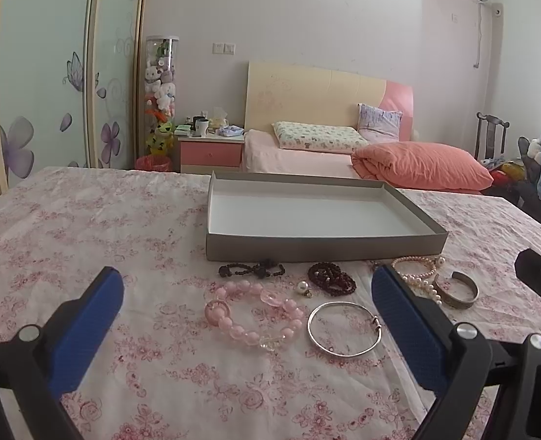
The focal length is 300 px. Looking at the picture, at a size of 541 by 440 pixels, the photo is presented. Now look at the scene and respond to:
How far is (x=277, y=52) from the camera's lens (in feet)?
6.859

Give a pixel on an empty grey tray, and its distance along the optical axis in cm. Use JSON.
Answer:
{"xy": [324, 246], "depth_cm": 33.7}

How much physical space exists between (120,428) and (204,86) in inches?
92.67

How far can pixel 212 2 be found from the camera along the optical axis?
183.0 cm

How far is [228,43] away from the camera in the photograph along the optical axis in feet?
6.581

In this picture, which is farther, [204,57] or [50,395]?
[204,57]

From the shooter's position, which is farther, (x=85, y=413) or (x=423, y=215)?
(x=423, y=215)

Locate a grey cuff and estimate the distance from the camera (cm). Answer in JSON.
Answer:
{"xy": [456, 294], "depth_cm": 30.6}

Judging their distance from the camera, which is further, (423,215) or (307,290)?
(423,215)

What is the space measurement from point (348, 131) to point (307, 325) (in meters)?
2.157

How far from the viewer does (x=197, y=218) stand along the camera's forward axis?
410 millimetres

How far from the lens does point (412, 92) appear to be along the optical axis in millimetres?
2363

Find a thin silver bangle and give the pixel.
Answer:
[344,329]

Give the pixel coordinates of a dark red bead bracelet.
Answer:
(331,277)

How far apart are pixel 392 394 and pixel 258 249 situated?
203 mm

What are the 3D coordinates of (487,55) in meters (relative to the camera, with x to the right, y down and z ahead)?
(2.426, -1.669, 2.259)

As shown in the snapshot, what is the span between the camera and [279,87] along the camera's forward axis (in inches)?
84.72

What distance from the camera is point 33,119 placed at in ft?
2.786

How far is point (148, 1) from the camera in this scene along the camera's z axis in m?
1.732

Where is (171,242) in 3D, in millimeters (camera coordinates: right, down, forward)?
(-118, 29, 349)

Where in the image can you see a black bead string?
[250, 269]

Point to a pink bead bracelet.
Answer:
[253,315]

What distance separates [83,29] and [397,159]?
169.1 cm
